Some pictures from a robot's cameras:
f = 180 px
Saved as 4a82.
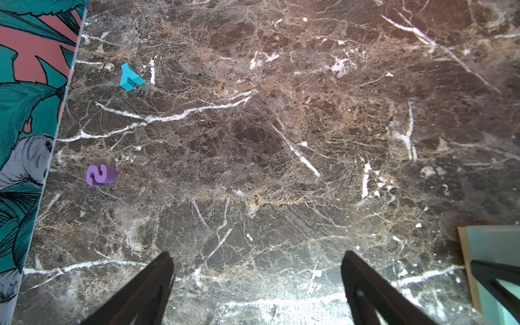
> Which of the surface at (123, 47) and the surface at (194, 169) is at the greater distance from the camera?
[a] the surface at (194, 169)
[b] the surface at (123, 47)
[b]
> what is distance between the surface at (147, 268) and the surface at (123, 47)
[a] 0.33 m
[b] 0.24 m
[a]
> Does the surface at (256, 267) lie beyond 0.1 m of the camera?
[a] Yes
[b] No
[a]
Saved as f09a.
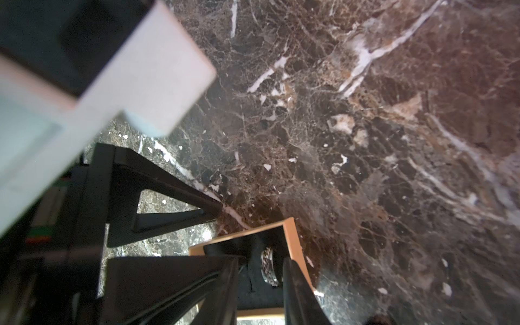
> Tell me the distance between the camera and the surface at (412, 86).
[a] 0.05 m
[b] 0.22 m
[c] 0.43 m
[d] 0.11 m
[d]
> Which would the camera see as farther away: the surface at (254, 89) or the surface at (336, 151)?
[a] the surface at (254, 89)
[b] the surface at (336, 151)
[a]
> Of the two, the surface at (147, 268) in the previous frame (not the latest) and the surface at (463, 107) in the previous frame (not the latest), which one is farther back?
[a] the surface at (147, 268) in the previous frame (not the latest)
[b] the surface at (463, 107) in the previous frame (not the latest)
[b]
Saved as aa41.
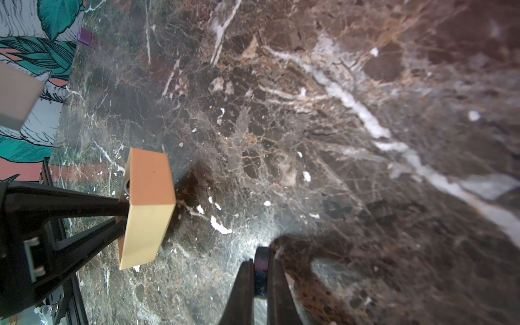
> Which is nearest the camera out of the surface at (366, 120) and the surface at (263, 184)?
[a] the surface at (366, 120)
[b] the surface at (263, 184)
[a]
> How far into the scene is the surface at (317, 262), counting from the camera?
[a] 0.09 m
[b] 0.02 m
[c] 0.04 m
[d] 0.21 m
[a]
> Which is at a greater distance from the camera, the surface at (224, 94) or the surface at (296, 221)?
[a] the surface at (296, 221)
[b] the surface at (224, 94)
[b]
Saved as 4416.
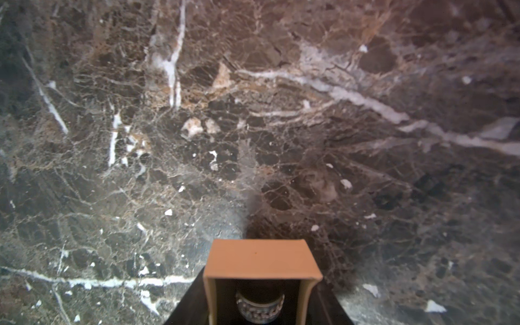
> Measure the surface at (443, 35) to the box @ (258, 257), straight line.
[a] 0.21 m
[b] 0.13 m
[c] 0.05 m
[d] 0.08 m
[b]
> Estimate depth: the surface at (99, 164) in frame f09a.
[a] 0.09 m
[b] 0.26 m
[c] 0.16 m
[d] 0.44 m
[a]
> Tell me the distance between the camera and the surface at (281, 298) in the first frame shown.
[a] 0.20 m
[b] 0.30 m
[a]
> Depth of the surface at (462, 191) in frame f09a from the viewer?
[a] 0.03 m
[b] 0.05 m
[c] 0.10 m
[c]
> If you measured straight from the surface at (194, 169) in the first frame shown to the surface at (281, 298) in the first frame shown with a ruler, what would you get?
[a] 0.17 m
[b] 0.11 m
[a]
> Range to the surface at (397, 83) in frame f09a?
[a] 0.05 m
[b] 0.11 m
[b]
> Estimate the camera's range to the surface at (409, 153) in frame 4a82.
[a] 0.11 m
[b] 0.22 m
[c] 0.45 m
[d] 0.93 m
[b]
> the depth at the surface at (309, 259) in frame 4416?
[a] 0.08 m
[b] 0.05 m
[a]
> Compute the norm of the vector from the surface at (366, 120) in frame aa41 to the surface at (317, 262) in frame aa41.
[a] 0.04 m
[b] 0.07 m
[b]
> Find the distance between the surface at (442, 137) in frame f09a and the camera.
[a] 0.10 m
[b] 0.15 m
[a]
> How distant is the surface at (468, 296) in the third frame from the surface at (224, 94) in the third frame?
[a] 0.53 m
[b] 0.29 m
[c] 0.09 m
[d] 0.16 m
[d]
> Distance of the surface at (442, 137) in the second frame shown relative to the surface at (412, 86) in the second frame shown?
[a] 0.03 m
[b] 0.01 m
[a]
